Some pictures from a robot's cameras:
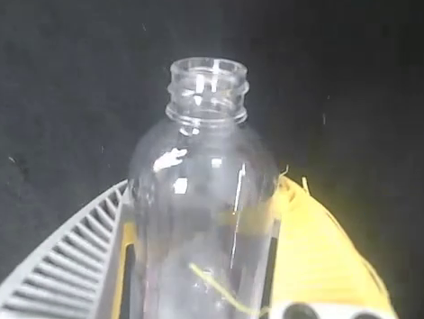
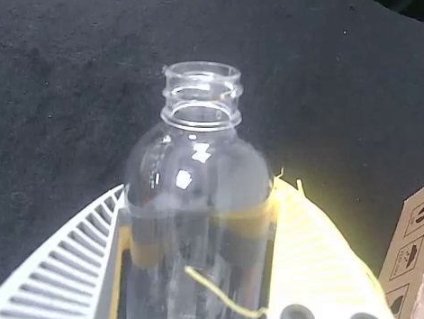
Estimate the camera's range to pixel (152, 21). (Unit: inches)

13.1 in

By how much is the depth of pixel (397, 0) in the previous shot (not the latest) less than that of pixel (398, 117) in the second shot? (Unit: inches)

6.6 in

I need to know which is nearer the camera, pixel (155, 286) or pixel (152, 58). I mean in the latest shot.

pixel (155, 286)

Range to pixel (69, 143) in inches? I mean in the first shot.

7.9 in

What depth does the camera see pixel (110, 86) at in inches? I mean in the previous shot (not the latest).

7.4 in

